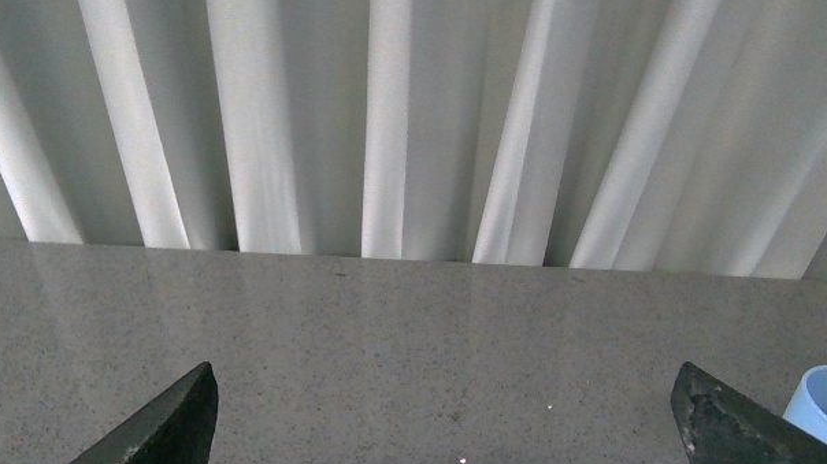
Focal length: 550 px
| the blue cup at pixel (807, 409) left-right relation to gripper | right |
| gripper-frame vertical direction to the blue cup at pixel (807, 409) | down |
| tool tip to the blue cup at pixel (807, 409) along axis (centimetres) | 17 |
